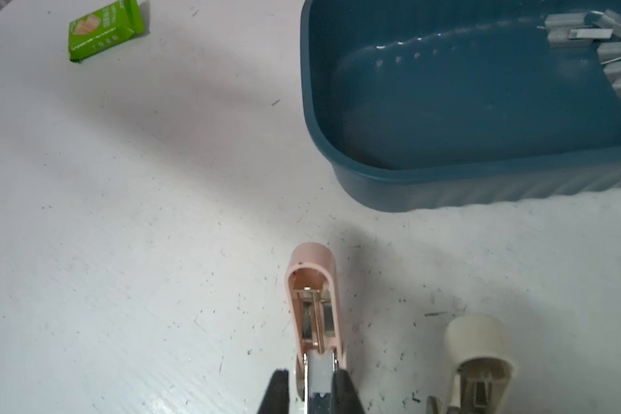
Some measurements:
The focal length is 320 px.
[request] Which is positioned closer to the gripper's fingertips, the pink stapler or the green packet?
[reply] The pink stapler.
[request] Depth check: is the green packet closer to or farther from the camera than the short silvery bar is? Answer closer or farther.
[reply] Farther.
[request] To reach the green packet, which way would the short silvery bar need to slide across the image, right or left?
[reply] Left.
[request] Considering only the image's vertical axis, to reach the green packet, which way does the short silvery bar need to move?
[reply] Up.
